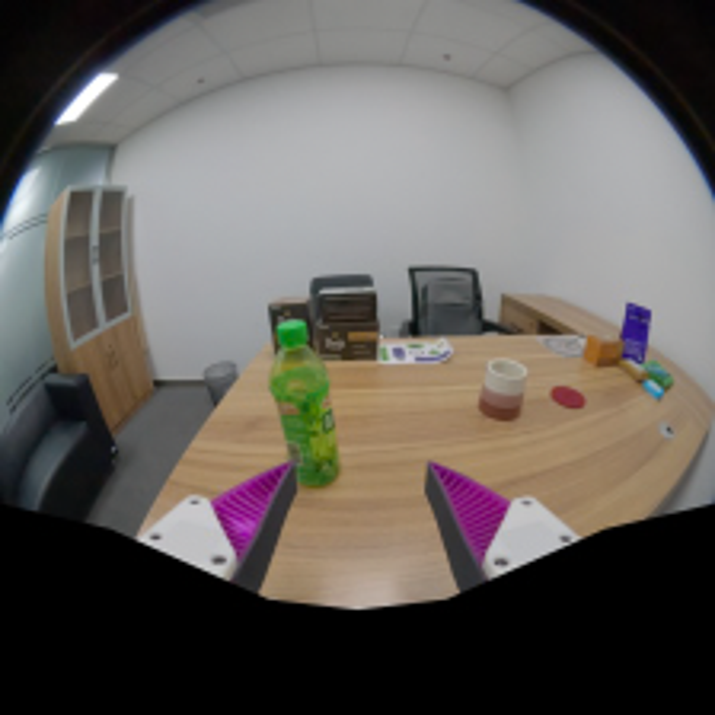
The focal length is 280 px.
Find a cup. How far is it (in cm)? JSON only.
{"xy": [505, 387], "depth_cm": 39.5}
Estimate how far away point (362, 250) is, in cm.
176.0
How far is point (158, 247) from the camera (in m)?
1.714
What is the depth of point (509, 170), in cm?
147.6
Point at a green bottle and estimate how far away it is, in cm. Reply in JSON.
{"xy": [304, 406], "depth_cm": 26.6}
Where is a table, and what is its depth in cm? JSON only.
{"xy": [400, 448], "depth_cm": 38.3}
